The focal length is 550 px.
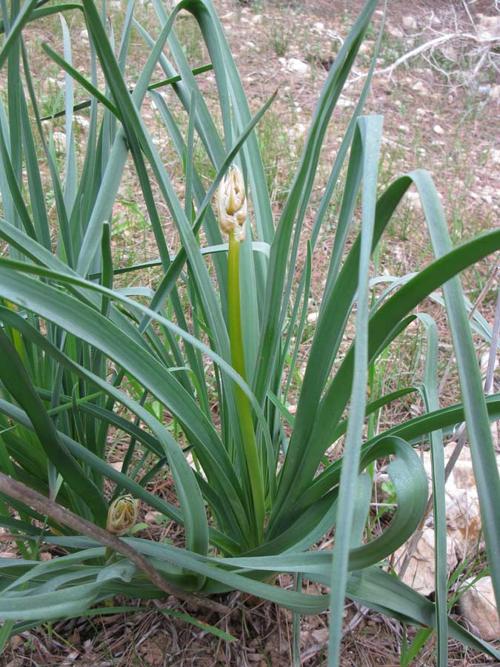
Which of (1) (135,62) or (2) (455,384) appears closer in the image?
(2) (455,384)

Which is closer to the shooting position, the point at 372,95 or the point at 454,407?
the point at 454,407

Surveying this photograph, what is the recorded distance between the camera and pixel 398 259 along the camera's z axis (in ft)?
5.49

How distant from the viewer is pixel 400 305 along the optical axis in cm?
46

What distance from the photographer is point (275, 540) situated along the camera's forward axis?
68 cm

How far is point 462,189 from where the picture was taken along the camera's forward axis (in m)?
1.99

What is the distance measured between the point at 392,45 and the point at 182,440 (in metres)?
2.64

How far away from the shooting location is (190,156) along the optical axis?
69cm

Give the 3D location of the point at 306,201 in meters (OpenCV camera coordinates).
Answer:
(0.07, -0.16, 0.67)

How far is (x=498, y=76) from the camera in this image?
105 inches

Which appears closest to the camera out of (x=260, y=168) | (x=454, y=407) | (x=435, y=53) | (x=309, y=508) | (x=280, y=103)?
(x=454, y=407)

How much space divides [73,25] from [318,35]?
49.9 inches

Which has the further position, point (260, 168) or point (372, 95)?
point (372, 95)

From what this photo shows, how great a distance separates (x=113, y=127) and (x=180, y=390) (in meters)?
0.44

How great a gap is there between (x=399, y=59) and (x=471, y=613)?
8.33 ft

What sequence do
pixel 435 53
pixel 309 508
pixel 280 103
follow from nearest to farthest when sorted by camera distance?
pixel 309 508 → pixel 280 103 → pixel 435 53

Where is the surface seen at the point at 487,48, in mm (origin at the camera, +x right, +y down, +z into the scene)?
(1148, -1375, 2633)

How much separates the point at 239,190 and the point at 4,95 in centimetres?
190

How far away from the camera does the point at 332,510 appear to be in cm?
62

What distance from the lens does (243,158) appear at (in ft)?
2.63

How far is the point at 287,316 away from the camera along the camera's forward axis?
139 cm

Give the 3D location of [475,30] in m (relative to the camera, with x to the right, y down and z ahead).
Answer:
(1.22, -1.64, 2.95)

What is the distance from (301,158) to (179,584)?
0.53 metres
